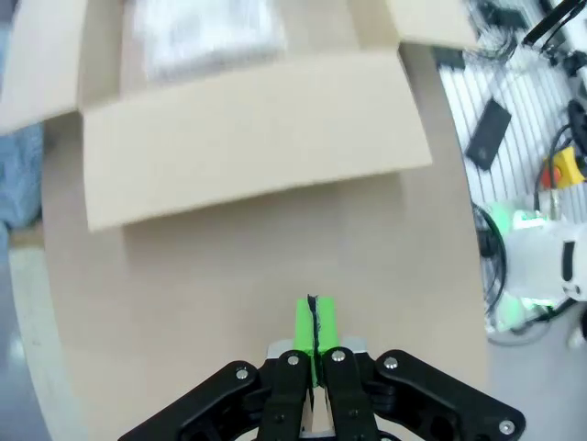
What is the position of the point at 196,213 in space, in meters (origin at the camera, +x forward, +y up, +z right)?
(0.393, 0.014, -0.115)

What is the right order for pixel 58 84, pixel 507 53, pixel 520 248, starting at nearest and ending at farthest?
pixel 58 84
pixel 520 248
pixel 507 53

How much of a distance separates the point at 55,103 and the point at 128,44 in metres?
0.180

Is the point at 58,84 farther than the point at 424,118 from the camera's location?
No

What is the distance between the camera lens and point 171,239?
0.390m

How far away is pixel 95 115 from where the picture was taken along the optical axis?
0.967ft

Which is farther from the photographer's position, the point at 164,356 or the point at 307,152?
the point at 164,356

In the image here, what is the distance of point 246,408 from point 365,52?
1.079 ft

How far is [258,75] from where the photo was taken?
29.9 centimetres

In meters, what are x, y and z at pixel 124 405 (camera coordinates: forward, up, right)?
(0.370, -0.249, -0.231)

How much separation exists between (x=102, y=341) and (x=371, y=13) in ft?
1.798

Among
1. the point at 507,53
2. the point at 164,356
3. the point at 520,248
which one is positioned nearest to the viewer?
the point at 164,356

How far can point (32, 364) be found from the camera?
1.205 m

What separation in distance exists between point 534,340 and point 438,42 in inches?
26.30

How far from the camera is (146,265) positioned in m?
0.387

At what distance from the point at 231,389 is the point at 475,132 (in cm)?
62.5

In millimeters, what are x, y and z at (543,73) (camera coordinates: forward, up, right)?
(571, 364, 606)

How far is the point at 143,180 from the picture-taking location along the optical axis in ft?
0.932

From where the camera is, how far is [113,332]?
1.244ft

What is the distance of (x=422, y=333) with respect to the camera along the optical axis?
384mm

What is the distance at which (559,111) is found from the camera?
566mm

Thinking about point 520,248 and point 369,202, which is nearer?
point 369,202

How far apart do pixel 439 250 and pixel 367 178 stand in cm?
13.1
